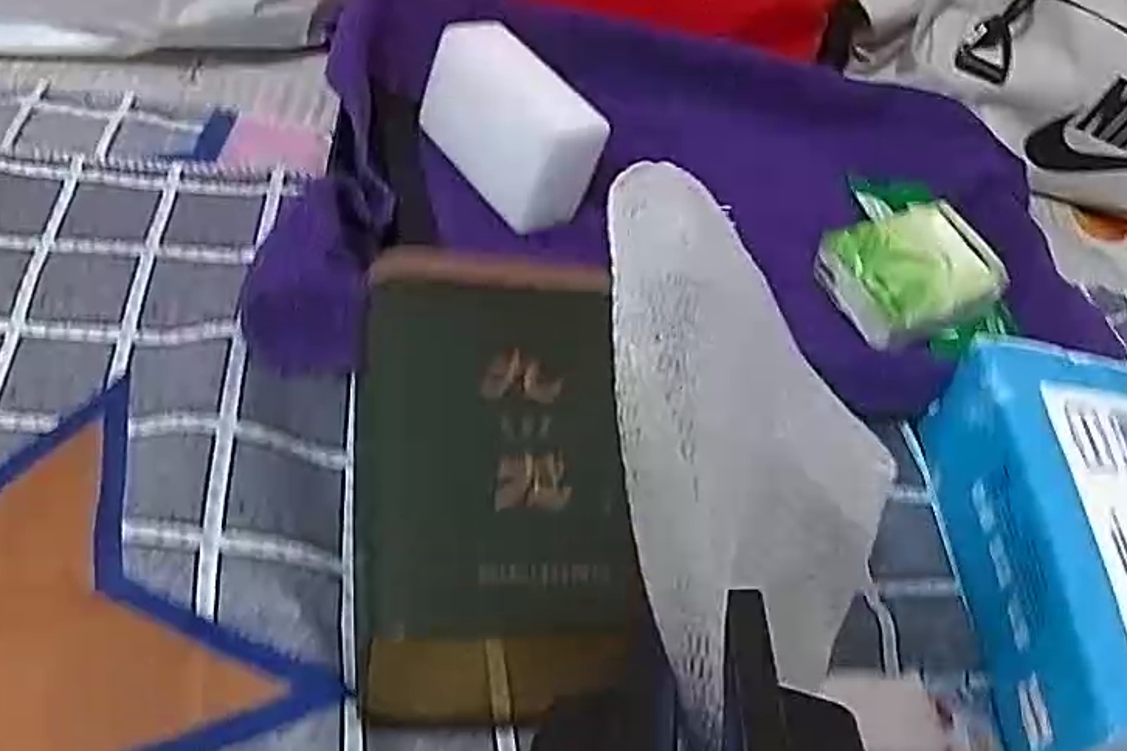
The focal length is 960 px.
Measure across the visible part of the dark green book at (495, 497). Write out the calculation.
Real span ≈ 12.8 cm
Edges: (488, 258), (502, 719)
Span in the image = √((502 - 488)² + (719 - 258)²) = 461 px
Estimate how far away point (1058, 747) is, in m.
0.266
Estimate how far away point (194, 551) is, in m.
0.238
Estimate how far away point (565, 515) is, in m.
0.222
